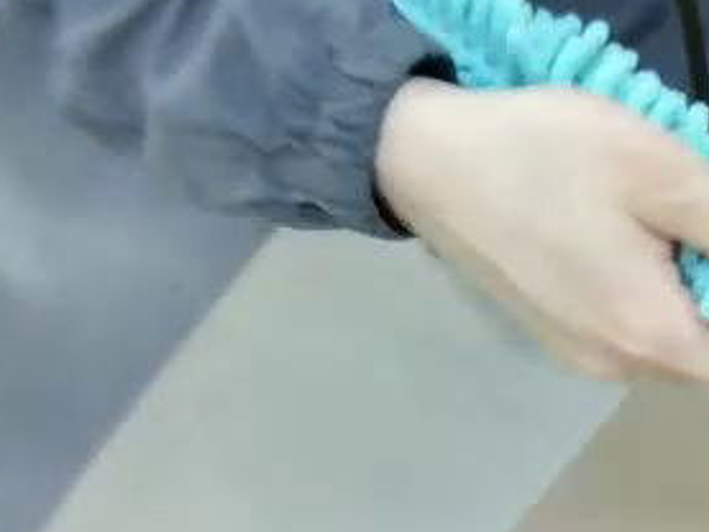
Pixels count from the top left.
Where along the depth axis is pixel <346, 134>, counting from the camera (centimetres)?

Roughly 27.5cm from the viewpoint.

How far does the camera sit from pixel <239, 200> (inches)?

About 12.6in from the camera.

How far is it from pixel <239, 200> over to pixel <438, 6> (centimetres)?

About 9.6cm.

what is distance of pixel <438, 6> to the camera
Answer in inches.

Around 12.6in.

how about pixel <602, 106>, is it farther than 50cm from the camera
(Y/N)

N.

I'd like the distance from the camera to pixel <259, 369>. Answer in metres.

The camera is 1.802m from pixel <259, 369>.

